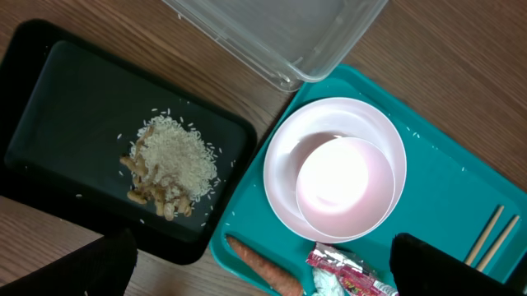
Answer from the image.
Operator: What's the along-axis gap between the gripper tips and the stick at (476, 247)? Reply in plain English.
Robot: Counting only the direction the gripper points, the stick at (476, 247) is ahead of the jaw tips by 8.6 inches.
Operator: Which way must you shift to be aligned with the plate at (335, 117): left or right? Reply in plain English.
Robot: In this image, the plate at (335, 117) sits on the gripper's right.
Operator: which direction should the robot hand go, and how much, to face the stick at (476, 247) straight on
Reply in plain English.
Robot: The lateral and vertical move bringing the gripper in line with the stick at (476, 247) is 12.4 inches to the right and 9.2 inches down.
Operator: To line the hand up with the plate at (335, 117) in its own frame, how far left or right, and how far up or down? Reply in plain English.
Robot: The in-plane displacement from the gripper axis to the plate at (335, 117) amounts to 3.6 inches to the right and 1.7 inches down.
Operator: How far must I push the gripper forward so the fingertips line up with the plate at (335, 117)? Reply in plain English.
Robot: The gripper's remaining advance to be level with the plate at (335, 117) is 9.9 inches.
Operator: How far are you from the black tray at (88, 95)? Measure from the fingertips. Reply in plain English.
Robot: The black tray at (88, 95) sits 12.5 inches from the gripper's fingertips.
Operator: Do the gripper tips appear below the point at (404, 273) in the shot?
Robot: No.
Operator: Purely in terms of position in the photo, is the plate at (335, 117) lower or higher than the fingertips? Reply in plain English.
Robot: In the photo, the plate at (335, 117) appears higher than the fingertips.
